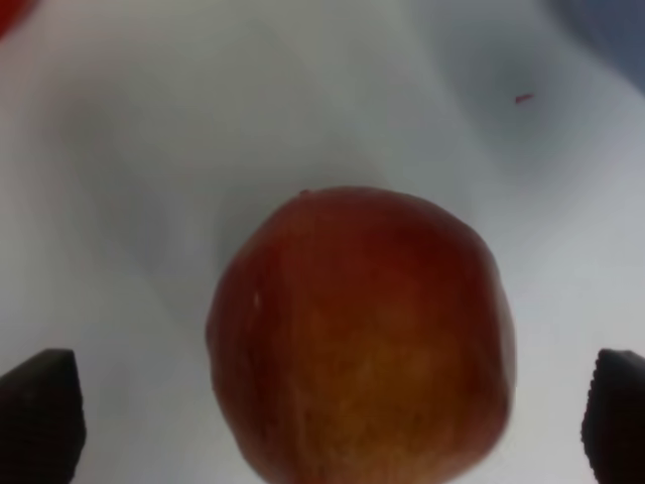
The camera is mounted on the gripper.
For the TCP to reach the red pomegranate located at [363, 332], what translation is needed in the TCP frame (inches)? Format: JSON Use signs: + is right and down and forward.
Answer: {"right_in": 0.2, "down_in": -0.8, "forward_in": -0.3}
